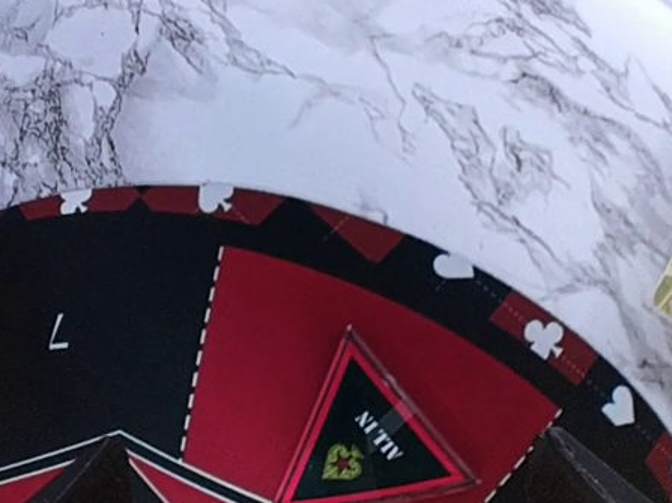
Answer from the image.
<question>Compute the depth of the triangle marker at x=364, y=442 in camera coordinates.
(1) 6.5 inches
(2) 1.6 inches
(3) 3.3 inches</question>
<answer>1</answer>
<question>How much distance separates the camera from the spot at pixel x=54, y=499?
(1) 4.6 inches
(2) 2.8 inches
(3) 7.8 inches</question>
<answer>2</answer>
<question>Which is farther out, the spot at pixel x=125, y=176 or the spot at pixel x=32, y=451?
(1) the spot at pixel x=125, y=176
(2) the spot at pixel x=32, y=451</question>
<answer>1</answer>
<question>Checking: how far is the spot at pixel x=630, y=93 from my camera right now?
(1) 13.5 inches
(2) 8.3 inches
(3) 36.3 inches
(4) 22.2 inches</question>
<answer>2</answer>
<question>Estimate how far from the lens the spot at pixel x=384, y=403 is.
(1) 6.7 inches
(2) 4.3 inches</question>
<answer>1</answer>
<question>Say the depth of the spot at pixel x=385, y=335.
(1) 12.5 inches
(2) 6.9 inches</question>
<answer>2</answer>
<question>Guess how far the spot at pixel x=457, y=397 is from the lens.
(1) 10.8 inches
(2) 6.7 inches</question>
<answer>2</answer>
